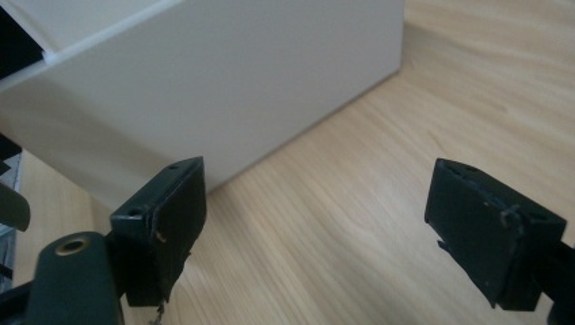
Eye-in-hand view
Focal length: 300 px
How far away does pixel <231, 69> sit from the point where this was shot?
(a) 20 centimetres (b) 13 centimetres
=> (a)
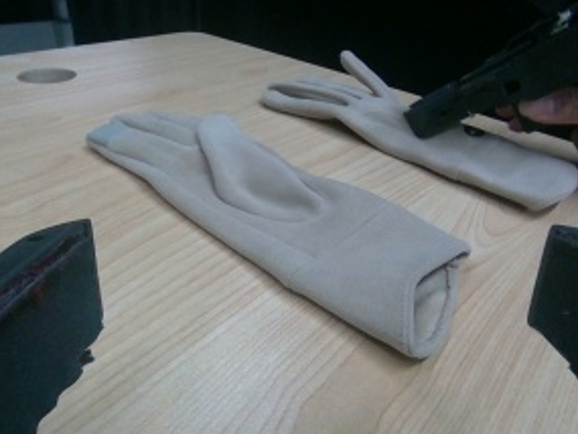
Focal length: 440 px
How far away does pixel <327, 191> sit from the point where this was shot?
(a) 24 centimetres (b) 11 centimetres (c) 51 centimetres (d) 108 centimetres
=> (a)
